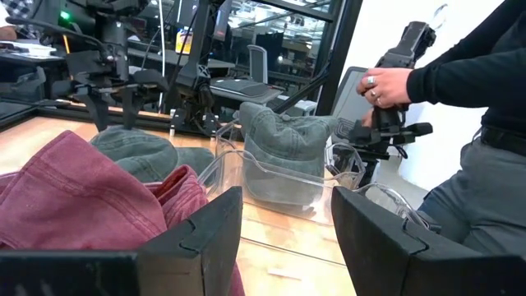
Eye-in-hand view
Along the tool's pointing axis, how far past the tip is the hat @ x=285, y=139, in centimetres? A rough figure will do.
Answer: I'd say 34 centimetres.
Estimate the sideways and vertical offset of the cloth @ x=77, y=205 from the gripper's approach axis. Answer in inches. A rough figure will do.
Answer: Shift 6 inches left and 2 inches down.
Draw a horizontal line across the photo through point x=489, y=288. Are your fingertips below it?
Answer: No.
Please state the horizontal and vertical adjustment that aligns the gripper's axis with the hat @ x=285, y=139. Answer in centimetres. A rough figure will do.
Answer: The gripper should go 2 centimetres right and 8 centimetres down.
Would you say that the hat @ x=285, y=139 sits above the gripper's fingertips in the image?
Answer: Yes.
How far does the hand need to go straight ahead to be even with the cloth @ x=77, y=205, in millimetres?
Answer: 81 millimetres more.
